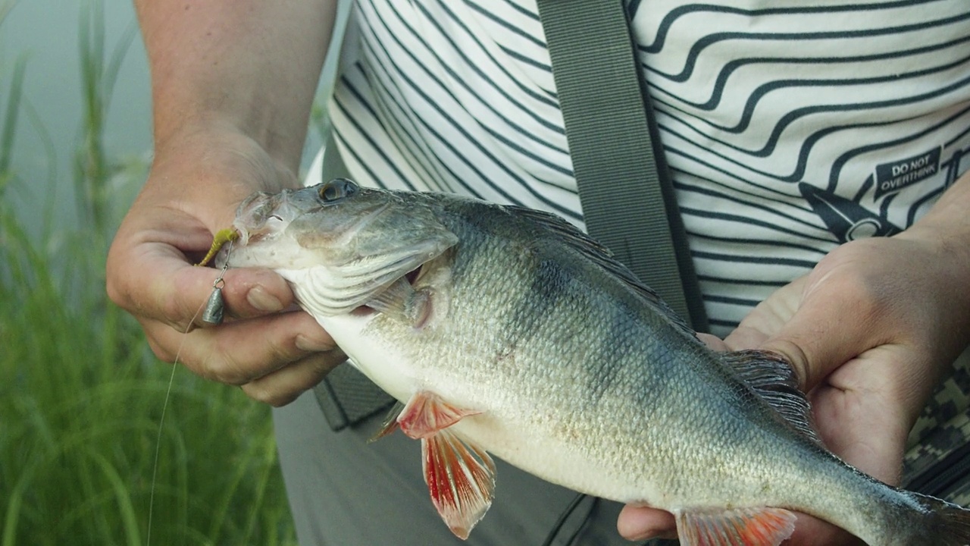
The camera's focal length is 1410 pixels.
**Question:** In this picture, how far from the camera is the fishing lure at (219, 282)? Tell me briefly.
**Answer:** The depth of the fishing lure at (219, 282) is 48.8 cm.

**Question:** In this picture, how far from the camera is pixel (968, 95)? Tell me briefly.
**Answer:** The depth of pixel (968, 95) is 56.4 cm.

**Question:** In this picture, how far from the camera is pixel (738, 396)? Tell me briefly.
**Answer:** The depth of pixel (738, 396) is 50.3 cm.

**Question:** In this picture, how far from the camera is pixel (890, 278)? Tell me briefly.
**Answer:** The depth of pixel (890, 278) is 53.8 cm.

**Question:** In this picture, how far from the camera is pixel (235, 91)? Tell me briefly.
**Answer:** The depth of pixel (235, 91) is 58.4 cm.

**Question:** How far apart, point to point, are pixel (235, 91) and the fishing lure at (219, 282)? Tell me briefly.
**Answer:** The straight-line distance between pixel (235, 91) and the fishing lure at (219, 282) is 12.4 cm.

